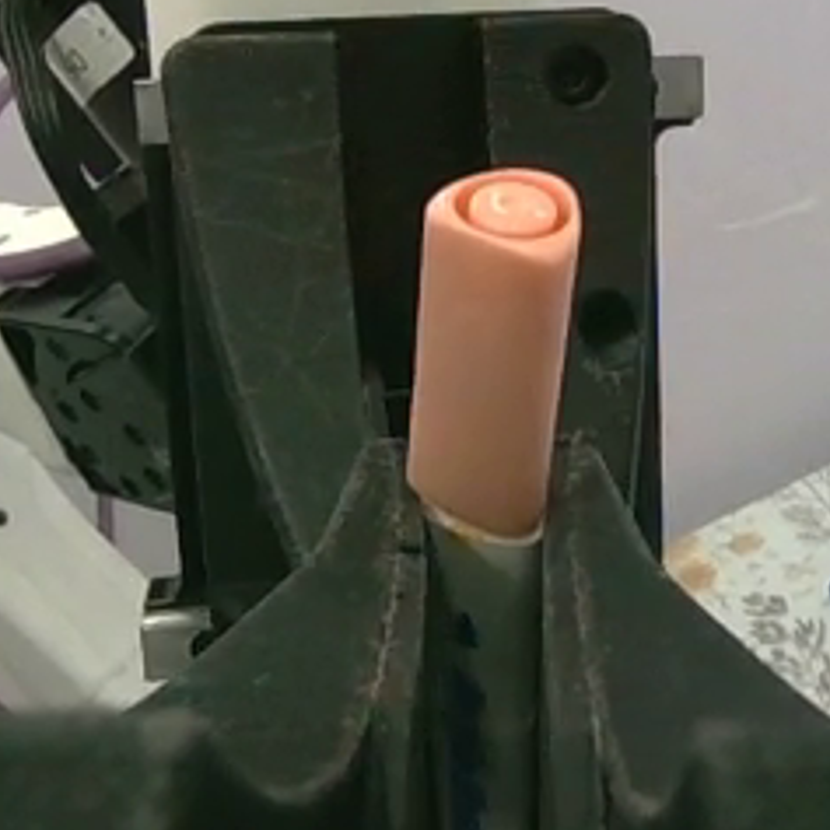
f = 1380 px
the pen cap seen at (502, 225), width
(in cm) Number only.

1.2

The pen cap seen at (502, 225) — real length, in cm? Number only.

3.1

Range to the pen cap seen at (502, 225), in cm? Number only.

10.6

